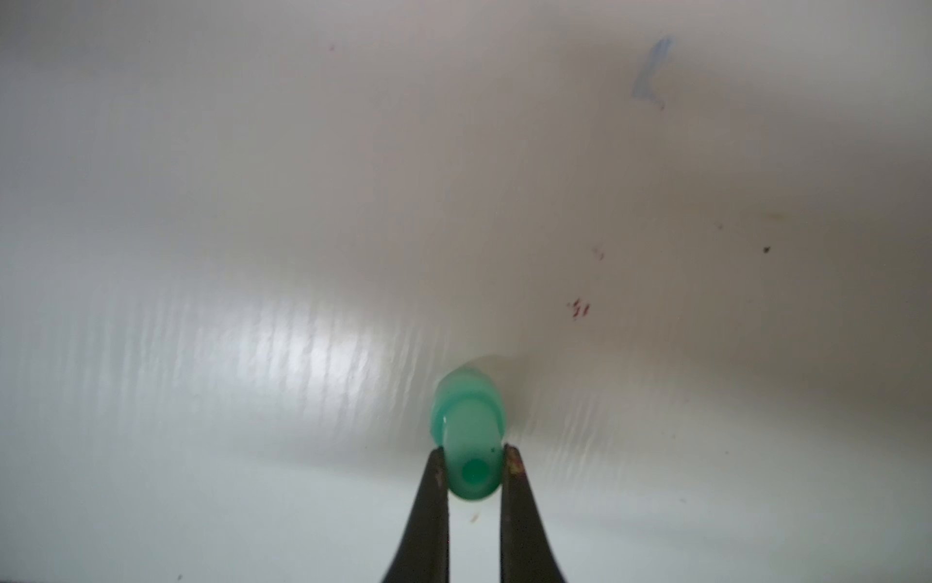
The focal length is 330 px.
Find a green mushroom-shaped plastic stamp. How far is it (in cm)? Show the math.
Location: (467, 416)
Opposite edges: (468, 367), (468, 499)
Size in the image = 499 - 367 = 132 px
Physical size: about 4.5 cm
Depth = focal length * physical size / size in the image = 330 * 4.5 / 132 = 11.2 cm
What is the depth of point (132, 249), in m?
0.108
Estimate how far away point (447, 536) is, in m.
0.075
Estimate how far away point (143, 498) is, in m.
0.115
